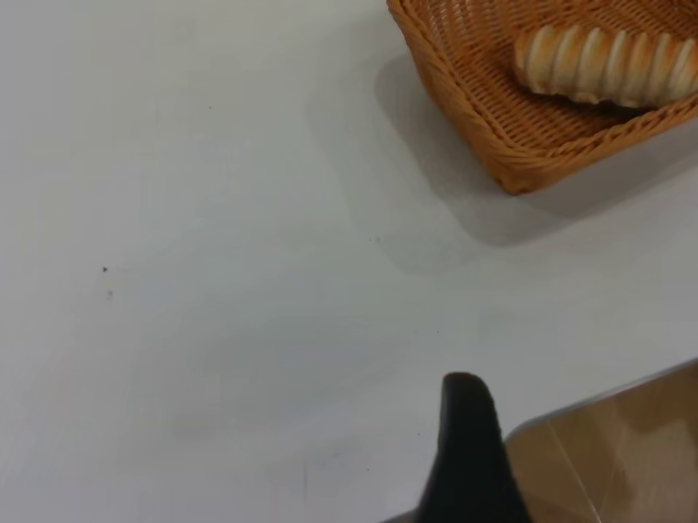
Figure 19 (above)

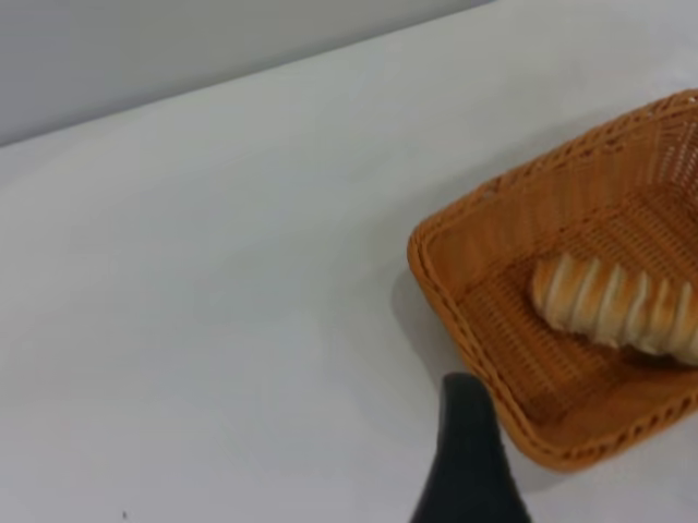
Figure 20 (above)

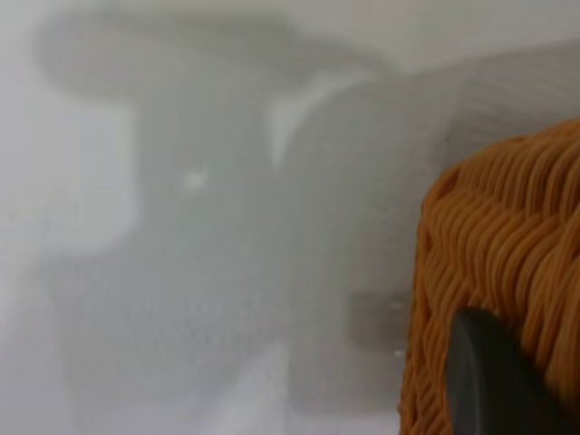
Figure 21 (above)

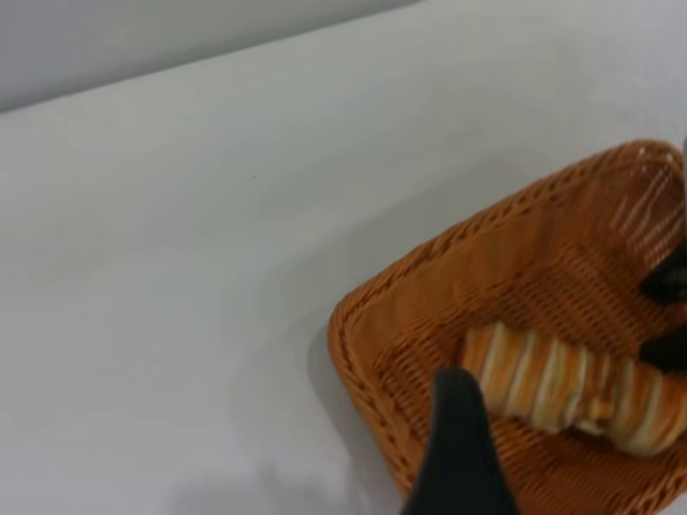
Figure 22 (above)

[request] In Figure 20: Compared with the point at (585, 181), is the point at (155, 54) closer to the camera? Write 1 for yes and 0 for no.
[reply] 0
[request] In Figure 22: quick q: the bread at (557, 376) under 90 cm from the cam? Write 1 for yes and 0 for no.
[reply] 1
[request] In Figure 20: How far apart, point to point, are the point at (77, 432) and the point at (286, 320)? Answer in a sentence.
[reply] The straight-line distance between the point at (77, 432) and the point at (286, 320) is 17.9 cm.
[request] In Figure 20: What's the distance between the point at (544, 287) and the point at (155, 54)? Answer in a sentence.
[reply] The straight-line distance between the point at (544, 287) and the point at (155, 54) is 41.8 cm.
